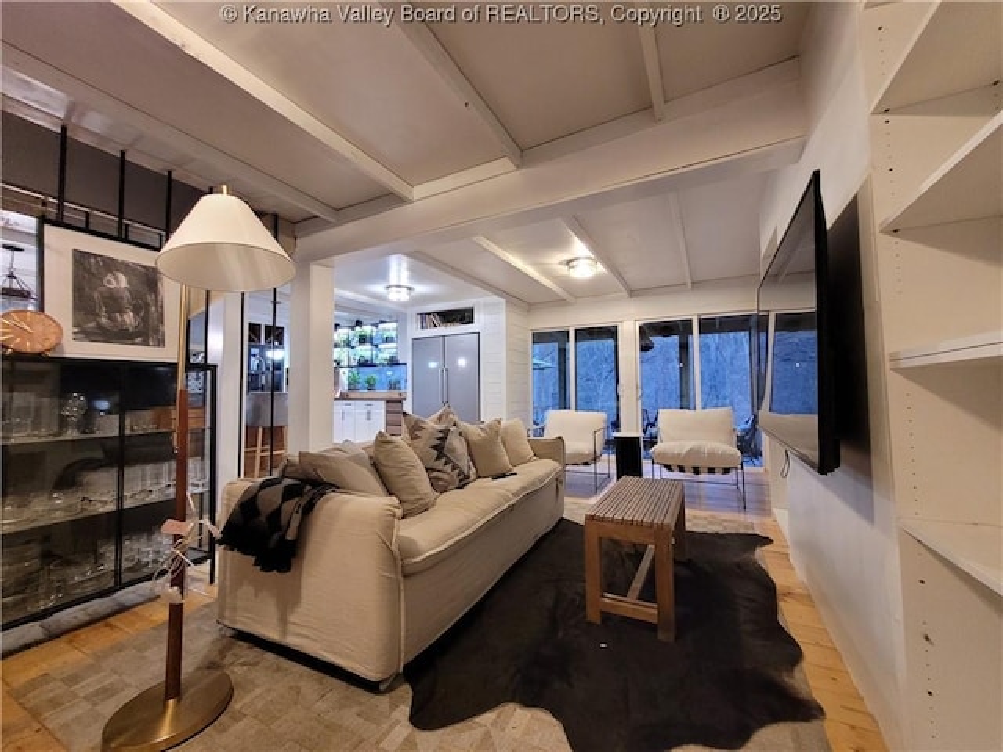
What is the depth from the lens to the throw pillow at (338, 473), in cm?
177.7
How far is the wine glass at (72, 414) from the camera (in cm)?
211.7
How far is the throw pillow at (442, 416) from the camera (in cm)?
281.1
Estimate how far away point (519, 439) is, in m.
3.145
